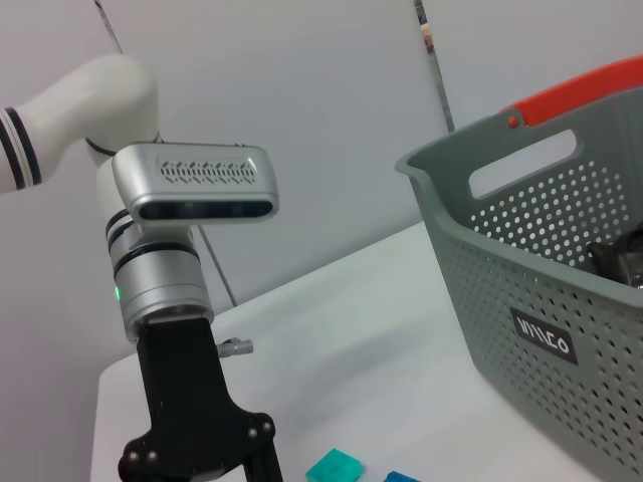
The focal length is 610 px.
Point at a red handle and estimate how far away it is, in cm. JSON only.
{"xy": [624, 74], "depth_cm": 51.6}
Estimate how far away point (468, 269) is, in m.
0.417
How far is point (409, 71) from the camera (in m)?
0.869
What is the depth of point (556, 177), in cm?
53.4
